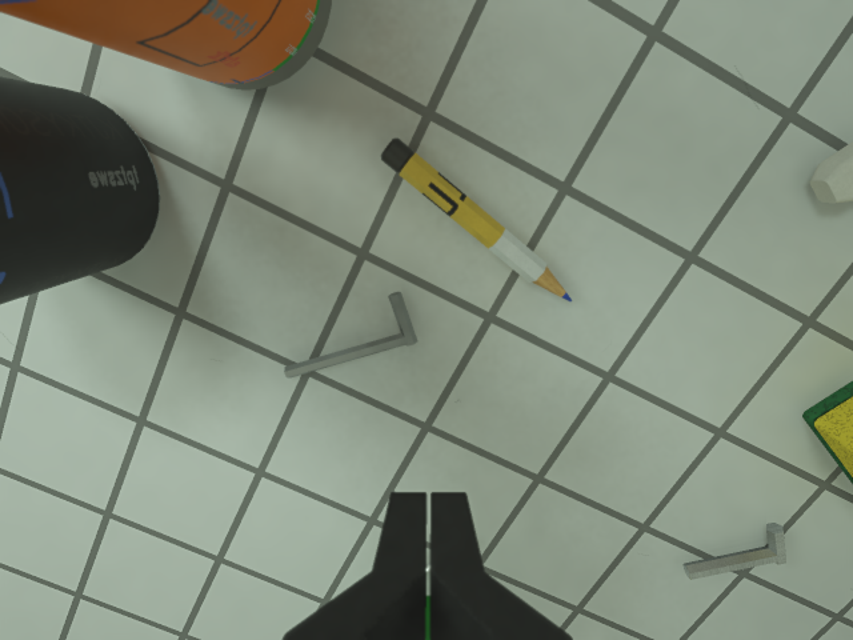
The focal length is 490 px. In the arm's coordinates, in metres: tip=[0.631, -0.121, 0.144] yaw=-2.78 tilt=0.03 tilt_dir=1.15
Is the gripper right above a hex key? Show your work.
Hex key: pixel (363, 348)
Spot straight below the gripper: (433, 385)
Gap right in the picture ≈ -0.028 m
Gap up in the picture ≈ 0.018 m
Picture right, in the arm's axes = (cos(yaw), sin(yaw)) = (cos(-2.78), sin(-2.78)) = (-0.935, -0.354)
Picture up, in the arm's axes = (-sin(yaw), cos(yaw)) = (0.354, -0.935)
Move = gap right * picture right + gap up * picture up = -0.028 * (-0.935, -0.354) + 0.018 * (0.354, -0.935) = (0.033, -0.007) m
New position = tip + move = (0.631, -0.121) + (0.033, -0.007) = (0.664, -0.128) m
Distance to move = sqrt(0.033^2 + (-0.007)^2) = 0.034 m
Lined up (within 0.02 m)? 0.034 >= 0.02, so no
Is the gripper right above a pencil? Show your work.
Pencil: pixel (469, 216)
Spot straight below the gripper: (433, 385)
Gap right in the picture ≈ 0.012 m
Gap up in the picture ≈ 0.072 m
Picture right, in the arm's axes = (cos(yaw), sin(yaw)) = (cos(-2.78), sin(-2.78)) = (-0.935, -0.354)
Picture up, in the arm's axes = (-sin(yaw), cos(yaw)) = (0.354, -0.935)
Move = gap right * picture right + gap up * picture up = 0.012 * (-0.935, -0.354) + 0.072 * (0.354, -0.935) = (0.014, -0.072) m
New position = tip + move = (0.631, -0.121) + (0.014, -0.072) = (0.645, -0.193) m
Distance to move = sqrt(0.014^2 + (-0.072)^2) = 0.073 m
Lined up (within 0.02 m)? 0.073 >= 0.02, so no
